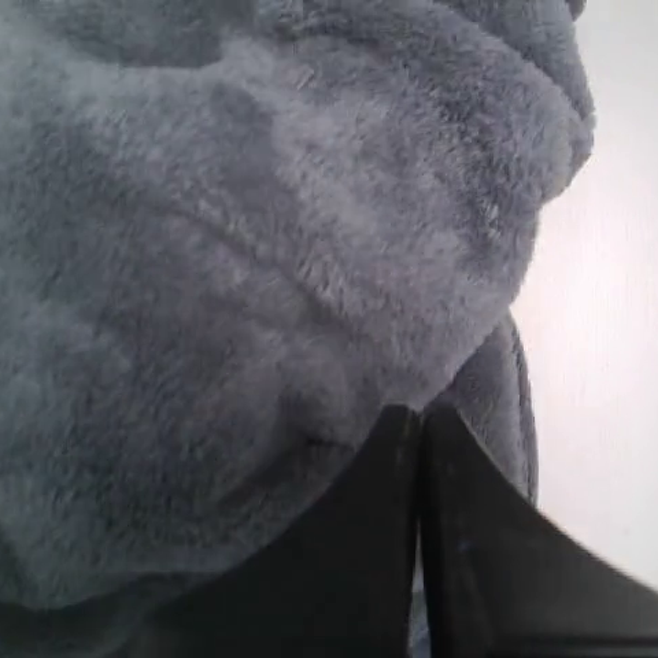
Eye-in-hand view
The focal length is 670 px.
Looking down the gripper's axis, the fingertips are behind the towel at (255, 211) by 2.3 in.
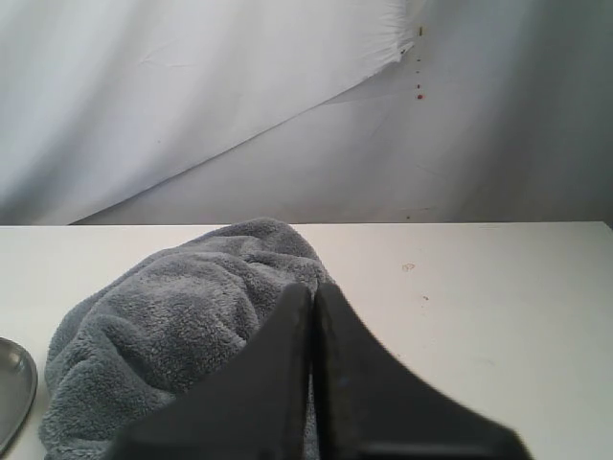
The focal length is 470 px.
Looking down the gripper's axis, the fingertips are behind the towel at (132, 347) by 7.4 in.
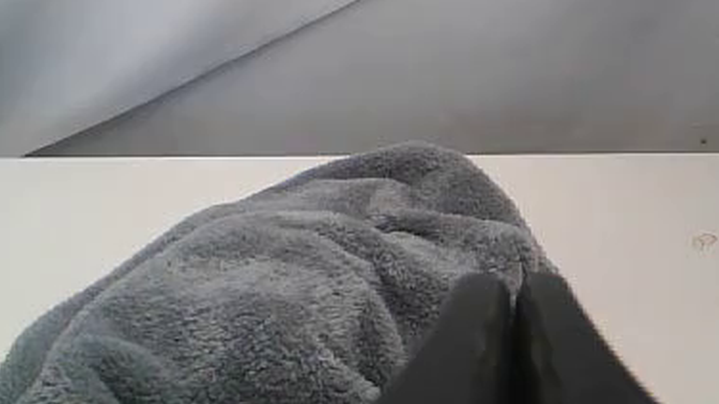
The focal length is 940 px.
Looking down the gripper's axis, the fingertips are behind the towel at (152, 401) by 7.4 in.
